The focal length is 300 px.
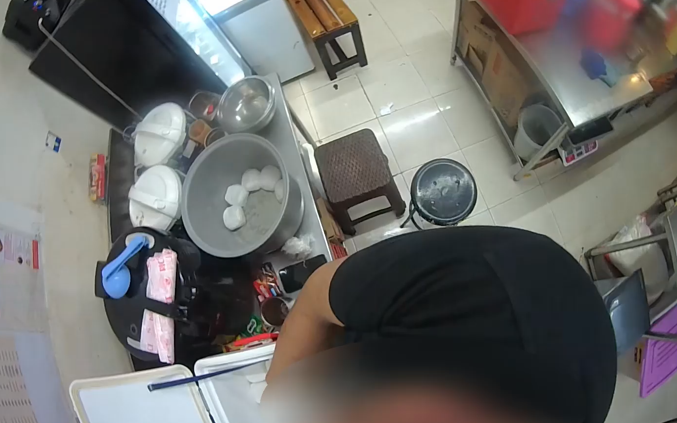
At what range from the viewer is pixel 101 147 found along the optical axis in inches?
36.47

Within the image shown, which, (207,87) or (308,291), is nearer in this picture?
(308,291)

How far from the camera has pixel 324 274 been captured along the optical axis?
1.285ft

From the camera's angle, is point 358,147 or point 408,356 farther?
point 358,147

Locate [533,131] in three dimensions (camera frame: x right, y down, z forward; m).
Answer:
(1.105, -0.424, 1.401)

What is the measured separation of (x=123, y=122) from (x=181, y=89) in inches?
70.13

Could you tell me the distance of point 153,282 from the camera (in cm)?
58.4

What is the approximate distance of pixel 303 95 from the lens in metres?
1.915

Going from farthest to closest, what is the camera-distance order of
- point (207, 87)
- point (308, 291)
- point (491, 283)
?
point (207, 87), point (308, 291), point (491, 283)

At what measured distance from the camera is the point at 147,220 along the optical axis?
0.833 m

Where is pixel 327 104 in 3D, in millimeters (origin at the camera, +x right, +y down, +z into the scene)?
(-70, -692, 1870)

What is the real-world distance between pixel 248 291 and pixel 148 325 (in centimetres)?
41.7

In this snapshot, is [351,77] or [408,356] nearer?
[408,356]

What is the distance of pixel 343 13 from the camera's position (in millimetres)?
1500

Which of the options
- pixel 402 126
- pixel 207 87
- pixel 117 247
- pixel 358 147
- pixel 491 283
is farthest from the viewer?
pixel 402 126

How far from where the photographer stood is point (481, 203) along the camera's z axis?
1.527m

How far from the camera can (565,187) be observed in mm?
1442

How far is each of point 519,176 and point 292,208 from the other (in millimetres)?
1223

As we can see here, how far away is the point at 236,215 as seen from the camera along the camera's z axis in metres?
0.981

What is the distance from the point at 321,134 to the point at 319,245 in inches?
41.52

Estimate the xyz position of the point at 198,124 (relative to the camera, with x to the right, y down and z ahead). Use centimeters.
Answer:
(-48.3, -29.4, 93.3)

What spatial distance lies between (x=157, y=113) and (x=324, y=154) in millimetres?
714

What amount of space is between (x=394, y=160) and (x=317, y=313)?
1419 mm
